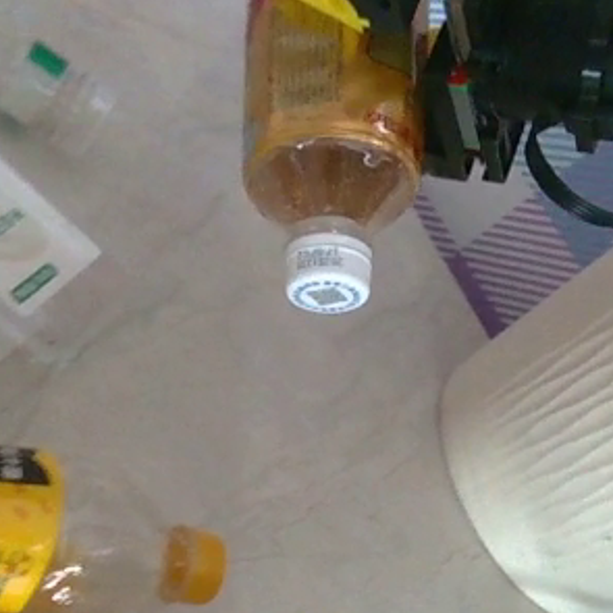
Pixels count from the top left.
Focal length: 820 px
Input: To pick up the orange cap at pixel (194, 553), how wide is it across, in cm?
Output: roughly 2.5 cm
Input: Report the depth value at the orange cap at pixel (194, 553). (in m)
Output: I'd say 0.324 m.
